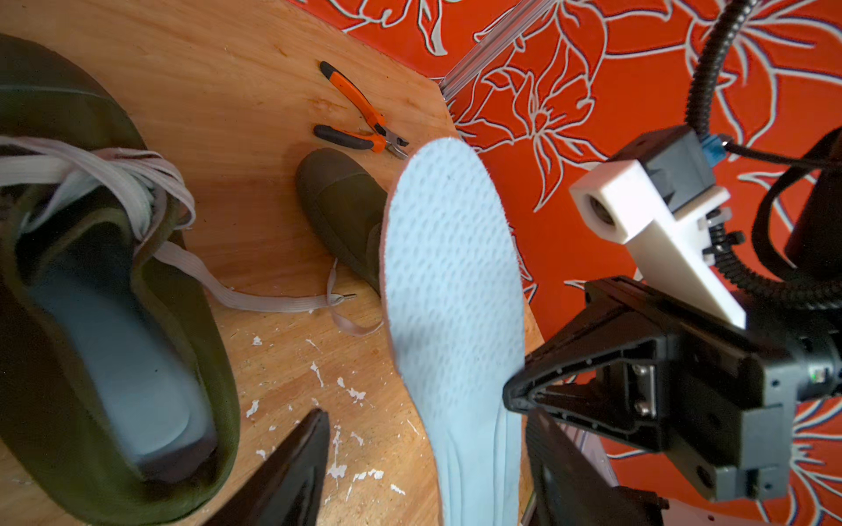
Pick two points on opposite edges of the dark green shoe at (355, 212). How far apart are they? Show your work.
Actual size: about 8.8 cm
Endpoints: (324, 242), (382, 188)
Apparent size = sqrt((382 - 324)^2 + (242 - 188)^2) = 79 px
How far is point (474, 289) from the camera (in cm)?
12.3
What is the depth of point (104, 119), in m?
0.172
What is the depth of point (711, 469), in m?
0.132
